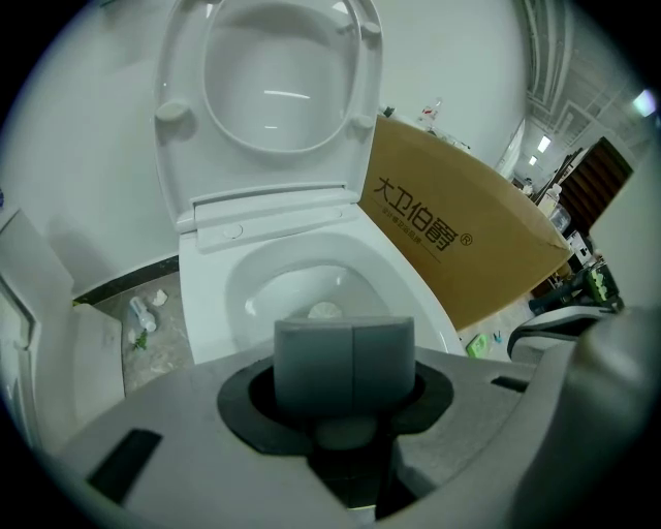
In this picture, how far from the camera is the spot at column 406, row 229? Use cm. approximately 51.1 cm
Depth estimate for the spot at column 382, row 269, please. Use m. approximately 0.286 m
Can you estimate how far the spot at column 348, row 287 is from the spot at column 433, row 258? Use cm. approximately 31.0 cm
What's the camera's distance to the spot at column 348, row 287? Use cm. approximately 37.5 cm
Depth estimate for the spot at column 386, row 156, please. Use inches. approximately 18.8 in
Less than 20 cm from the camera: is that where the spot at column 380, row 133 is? no
